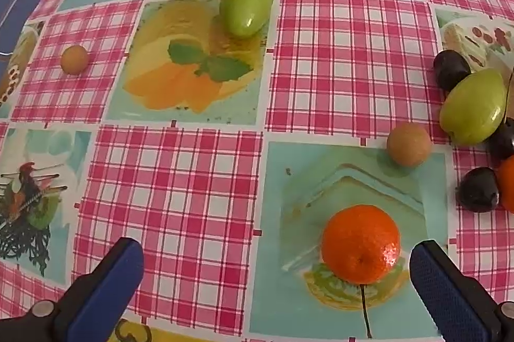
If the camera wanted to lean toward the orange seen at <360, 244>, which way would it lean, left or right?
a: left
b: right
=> b
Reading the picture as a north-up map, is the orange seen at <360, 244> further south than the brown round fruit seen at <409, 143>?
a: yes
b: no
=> a
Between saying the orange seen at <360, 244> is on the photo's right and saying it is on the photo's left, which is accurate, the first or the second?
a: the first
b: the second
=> a
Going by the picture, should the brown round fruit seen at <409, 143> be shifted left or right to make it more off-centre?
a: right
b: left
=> a
